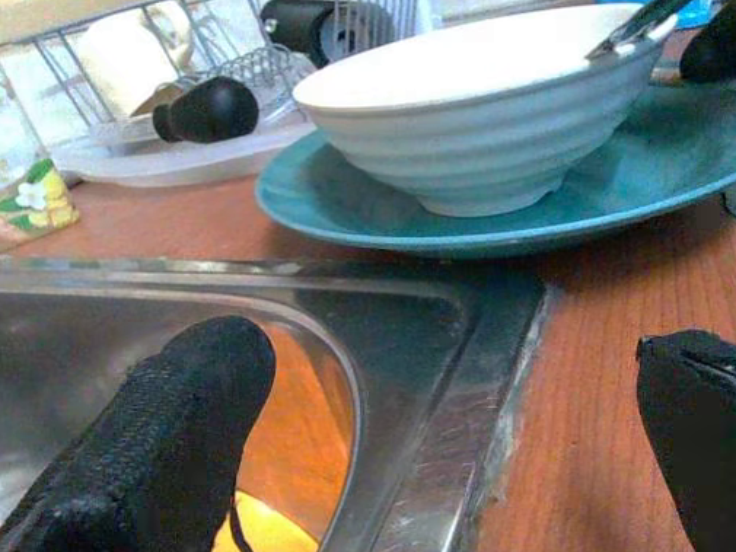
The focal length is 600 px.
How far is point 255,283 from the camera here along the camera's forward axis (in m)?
0.27

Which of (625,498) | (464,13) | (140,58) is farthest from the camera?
(464,13)

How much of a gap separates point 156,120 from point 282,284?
26.0 centimetres

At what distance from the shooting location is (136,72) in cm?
51.6

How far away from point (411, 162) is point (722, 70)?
5.64 inches

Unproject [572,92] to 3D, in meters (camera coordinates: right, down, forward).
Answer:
(0.068, -0.061, 0.195)

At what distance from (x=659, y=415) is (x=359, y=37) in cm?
53.0

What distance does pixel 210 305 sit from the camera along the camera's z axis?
274mm

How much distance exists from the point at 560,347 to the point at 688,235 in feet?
0.28

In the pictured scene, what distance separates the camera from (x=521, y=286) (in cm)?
21.2

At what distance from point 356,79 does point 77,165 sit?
0.997 ft

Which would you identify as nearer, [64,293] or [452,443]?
[452,443]

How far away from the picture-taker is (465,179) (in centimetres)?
22.9

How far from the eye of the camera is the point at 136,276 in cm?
31.5

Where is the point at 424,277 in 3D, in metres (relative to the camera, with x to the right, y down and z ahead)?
(0.022, 0.001, 0.232)

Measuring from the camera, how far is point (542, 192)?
0.25 metres

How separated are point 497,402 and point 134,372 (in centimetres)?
10.9

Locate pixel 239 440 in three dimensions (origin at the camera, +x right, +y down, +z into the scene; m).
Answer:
(-0.019, 0.025, 0.088)

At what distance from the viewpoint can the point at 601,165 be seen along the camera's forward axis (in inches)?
10.90

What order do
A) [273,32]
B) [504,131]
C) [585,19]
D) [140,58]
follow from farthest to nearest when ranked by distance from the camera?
[273,32], [140,58], [585,19], [504,131]

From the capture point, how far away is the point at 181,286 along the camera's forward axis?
0.951 feet

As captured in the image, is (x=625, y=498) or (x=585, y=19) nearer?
(x=625, y=498)

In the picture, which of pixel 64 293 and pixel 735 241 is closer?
pixel 735 241
